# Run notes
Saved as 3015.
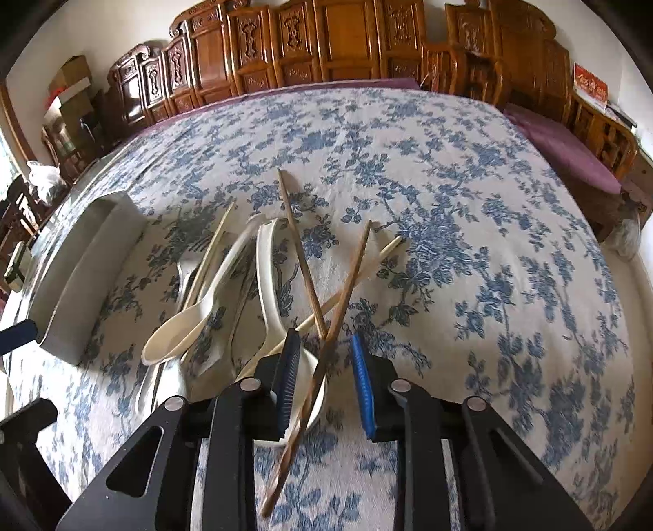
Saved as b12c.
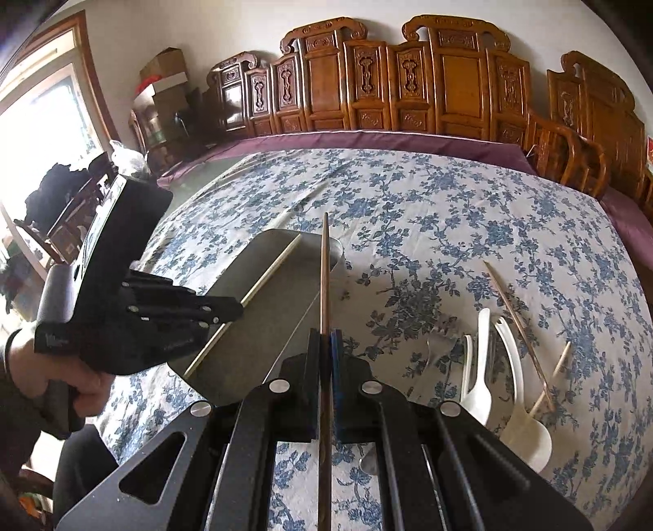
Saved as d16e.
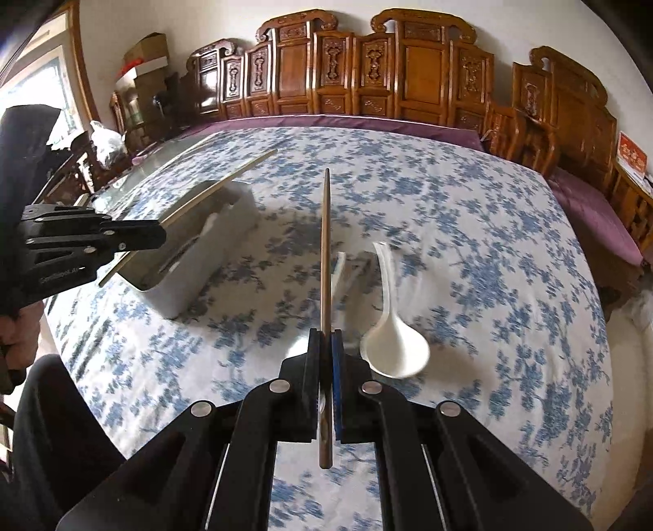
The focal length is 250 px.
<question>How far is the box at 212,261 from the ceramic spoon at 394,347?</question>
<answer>about 22.5 centimeters</answer>
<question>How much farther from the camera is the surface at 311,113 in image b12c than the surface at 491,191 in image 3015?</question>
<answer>97.8 centimeters</answer>
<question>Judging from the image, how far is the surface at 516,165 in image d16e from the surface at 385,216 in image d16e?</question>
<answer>about 47.3 centimeters</answer>
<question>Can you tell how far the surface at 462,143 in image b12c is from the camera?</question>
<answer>about 82.3 centimeters</answer>
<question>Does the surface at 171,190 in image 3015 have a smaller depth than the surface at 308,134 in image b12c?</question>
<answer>yes</answer>
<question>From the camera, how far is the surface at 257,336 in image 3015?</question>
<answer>about 15.8 centimeters</answer>
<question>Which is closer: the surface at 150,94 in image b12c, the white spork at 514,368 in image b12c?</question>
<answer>the white spork at 514,368 in image b12c</answer>
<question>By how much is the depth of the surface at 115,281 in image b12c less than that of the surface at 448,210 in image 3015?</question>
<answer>10.5 centimeters</answer>
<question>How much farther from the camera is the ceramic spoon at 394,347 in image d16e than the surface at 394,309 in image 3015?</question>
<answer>4.7 centimeters</answer>
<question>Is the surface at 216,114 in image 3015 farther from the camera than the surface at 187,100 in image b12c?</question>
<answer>no</answer>
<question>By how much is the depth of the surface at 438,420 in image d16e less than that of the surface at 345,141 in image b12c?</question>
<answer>93.3 centimeters</answer>
